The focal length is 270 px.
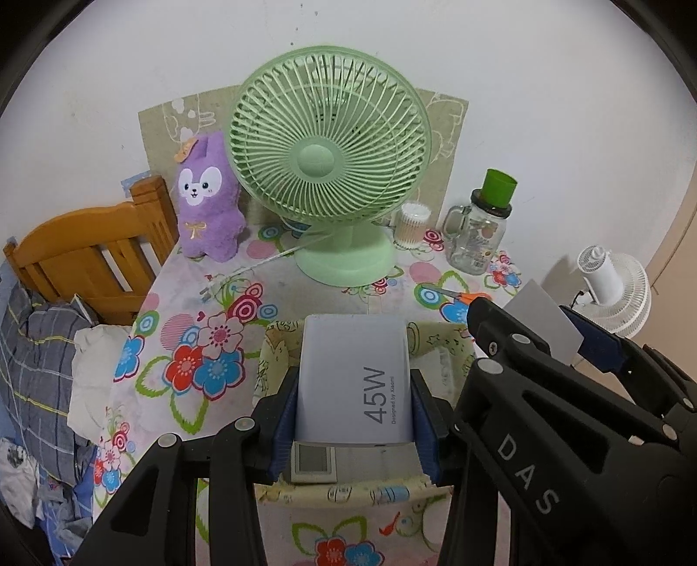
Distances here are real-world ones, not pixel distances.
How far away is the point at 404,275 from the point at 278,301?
0.21m

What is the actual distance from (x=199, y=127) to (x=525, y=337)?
53.0cm

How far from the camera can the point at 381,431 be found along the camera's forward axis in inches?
3.53

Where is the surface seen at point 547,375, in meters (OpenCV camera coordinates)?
(0.057, 0.021, 0.061)

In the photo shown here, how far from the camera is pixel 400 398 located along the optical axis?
0.10 meters

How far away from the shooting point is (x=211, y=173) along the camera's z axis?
349 millimetres

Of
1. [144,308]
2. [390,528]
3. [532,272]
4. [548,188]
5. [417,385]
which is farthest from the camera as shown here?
[532,272]

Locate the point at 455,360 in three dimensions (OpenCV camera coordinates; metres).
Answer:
(0.106, 0.057, 0.256)

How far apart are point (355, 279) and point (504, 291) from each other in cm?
27.5

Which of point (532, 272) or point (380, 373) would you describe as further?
point (532, 272)

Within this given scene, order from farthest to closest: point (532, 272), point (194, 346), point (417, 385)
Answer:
point (532, 272)
point (194, 346)
point (417, 385)

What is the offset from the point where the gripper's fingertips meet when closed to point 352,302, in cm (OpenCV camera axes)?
(0.1, -3.8, 26.3)

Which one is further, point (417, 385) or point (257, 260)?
point (257, 260)

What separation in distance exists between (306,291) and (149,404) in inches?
11.26

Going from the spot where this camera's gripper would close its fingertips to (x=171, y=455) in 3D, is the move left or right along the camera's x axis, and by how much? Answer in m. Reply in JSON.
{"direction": "left", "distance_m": 0.051}

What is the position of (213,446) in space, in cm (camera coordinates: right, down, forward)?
(-3.9, 4.0, 6.1)

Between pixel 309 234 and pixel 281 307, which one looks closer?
pixel 281 307

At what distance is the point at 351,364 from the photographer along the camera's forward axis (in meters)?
0.10

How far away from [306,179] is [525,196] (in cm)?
51.8

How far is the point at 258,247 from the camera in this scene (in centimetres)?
46.4

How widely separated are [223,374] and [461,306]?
1.186ft

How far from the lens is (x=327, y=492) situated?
15.2 centimetres

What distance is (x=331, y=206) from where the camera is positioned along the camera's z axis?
0.901 ft

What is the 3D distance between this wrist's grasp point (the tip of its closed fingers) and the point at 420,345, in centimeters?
15.3

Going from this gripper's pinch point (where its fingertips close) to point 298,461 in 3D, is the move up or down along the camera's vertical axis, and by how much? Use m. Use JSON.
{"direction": "down", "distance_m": 0.117}

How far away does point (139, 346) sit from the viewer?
309mm

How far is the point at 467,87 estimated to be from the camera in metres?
0.31
